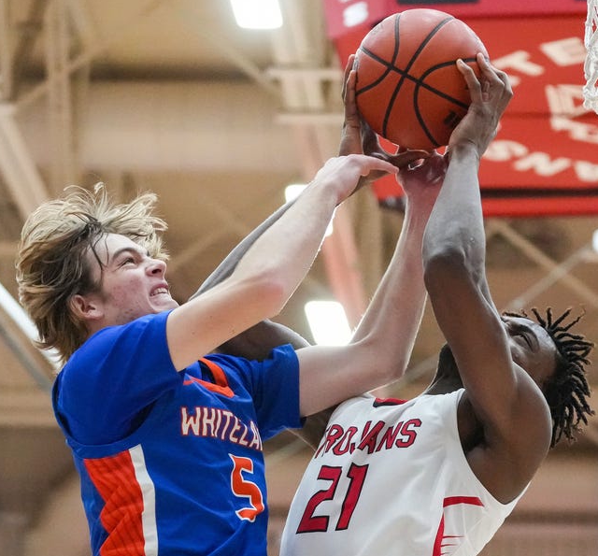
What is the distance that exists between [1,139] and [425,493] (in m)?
11.5

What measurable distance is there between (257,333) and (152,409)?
0.97m

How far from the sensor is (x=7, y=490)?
24.6 metres

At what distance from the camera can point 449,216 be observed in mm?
4948

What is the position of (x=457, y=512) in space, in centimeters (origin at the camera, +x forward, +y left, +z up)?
(511, -42, -62)

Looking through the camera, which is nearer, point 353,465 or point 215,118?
point 353,465

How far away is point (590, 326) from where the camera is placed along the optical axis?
74.9 ft

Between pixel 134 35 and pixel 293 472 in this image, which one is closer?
pixel 134 35

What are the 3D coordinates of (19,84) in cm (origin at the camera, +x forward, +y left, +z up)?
(1682, 244, 169)

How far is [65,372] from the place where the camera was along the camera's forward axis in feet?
16.3

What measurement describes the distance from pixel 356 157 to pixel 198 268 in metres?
16.7

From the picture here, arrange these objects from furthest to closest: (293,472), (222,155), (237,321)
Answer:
(293,472) → (222,155) → (237,321)

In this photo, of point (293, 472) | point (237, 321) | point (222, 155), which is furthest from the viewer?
point (293, 472)

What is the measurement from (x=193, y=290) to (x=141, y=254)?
17310mm

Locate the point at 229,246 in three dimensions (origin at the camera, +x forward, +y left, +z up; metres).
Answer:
(20.81, 0.75, 0.34)

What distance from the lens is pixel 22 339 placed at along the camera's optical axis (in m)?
21.2

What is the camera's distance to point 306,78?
14553 millimetres

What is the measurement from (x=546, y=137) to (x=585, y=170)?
55cm

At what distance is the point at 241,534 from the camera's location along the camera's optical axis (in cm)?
490

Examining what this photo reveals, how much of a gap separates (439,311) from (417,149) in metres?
0.87

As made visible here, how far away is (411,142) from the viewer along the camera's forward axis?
18.4ft

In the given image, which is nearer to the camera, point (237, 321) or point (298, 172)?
point (237, 321)

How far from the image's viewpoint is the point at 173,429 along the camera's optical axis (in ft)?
16.4
